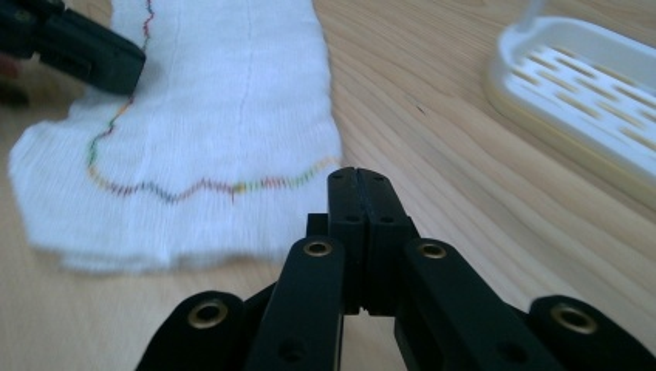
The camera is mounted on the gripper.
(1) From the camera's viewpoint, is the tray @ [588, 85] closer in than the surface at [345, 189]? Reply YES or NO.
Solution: NO
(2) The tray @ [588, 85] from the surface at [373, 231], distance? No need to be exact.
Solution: That's roughly 17 centimeters.
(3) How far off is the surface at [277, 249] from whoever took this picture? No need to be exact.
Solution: 13 centimeters.
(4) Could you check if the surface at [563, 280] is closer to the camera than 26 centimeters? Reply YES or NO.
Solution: YES
